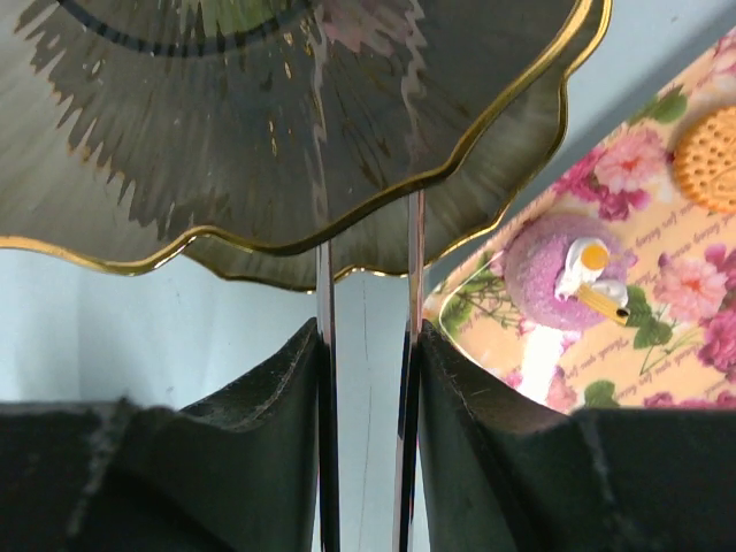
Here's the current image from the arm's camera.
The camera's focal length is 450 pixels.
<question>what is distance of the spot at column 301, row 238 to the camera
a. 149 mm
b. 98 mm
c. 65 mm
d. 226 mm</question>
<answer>b. 98 mm</answer>
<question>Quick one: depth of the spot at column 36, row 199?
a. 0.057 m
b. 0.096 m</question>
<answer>b. 0.096 m</answer>
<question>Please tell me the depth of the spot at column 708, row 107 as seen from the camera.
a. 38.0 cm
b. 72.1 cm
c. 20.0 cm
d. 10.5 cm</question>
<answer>c. 20.0 cm</answer>
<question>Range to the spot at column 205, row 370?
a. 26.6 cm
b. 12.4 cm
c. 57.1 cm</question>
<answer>a. 26.6 cm</answer>
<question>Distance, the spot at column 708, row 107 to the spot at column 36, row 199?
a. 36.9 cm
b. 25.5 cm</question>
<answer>b. 25.5 cm</answer>
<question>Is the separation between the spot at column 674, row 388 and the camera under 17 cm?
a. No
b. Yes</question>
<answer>a. No</answer>
